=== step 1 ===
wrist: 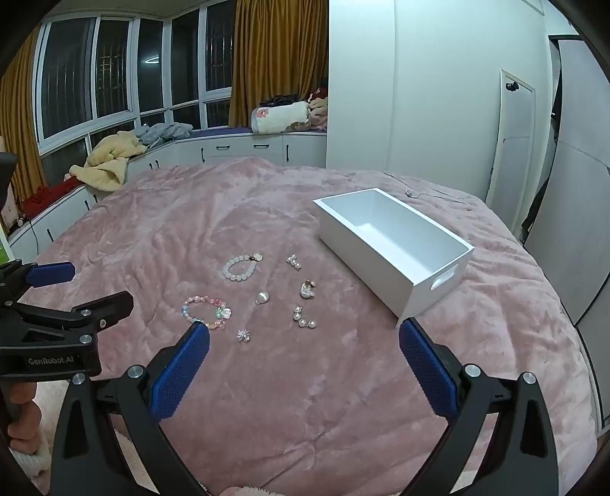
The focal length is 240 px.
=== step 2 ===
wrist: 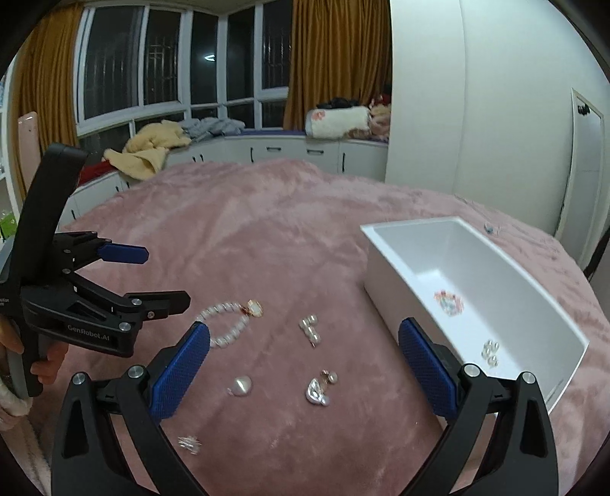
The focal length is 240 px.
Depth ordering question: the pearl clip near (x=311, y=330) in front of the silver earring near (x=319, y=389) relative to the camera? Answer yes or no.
No

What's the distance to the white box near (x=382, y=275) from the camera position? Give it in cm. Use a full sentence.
The depth of the white box near (x=382, y=275) is 26.7 centimetres.

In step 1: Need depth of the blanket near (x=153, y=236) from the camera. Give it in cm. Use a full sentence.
The distance between the camera and the blanket near (x=153, y=236) comes out to 46.1 centimetres.

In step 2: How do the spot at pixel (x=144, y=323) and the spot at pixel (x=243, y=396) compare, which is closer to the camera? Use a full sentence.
Out of the spot at pixel (x=144, y=323) and the spot at pixel (x=243, y=396), closest to the camera is the spot at pixel (x=243, y=396).

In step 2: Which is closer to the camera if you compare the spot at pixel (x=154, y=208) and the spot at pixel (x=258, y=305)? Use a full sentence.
Of the spot at pixel (x=154, y=208) and the spot at pixel (x=258, y=305), the lower depth value goes to the spot at pixel (x=258, y=305).

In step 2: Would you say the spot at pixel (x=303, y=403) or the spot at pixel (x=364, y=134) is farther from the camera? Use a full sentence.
Between the spot at pixel (x=364, y=134) and the spot at pixel (x=303, y=403), the one that lies farther from the camera is the spot at pixel (x=364, y=134).

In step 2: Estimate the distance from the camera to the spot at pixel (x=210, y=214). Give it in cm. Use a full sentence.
The distance between the lens and the spot at pixel (x=210, y=214) is 42.5 centimetres.

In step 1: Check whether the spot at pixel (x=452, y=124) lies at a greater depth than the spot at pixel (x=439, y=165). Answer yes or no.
No

